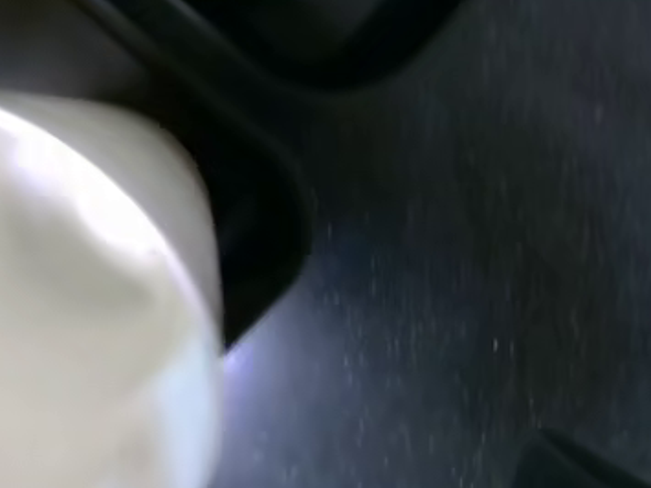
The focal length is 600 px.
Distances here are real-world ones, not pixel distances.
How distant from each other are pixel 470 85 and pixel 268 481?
0.407 feet

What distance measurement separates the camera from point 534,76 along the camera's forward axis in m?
0.159

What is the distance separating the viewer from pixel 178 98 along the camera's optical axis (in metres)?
0.149

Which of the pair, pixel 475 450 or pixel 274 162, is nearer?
pixel 274 162

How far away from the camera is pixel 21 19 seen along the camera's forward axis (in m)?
0.139

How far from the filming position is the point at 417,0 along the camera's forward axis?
5.93 inches

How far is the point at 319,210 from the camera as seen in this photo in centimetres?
16.1

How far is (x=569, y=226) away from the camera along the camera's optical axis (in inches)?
6.70

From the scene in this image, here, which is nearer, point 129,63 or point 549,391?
point 129,63

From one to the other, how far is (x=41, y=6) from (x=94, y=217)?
0.054 meters

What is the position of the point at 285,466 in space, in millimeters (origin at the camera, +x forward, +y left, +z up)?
(178, 12, -66)

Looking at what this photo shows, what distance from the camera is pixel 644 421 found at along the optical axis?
18.8cm

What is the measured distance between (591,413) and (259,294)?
10.1cm

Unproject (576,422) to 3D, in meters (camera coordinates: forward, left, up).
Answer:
(0.186, -0.070, -0.051)

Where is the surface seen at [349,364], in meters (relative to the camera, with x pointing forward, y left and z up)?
(0.173, -0.006, -0.034)

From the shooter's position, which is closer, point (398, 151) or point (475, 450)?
point (398, 151)

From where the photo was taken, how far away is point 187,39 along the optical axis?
5.70 inches

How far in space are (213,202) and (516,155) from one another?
0.078m

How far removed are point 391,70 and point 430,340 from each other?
0.074 m

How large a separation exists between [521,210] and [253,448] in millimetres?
100

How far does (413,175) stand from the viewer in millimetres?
161
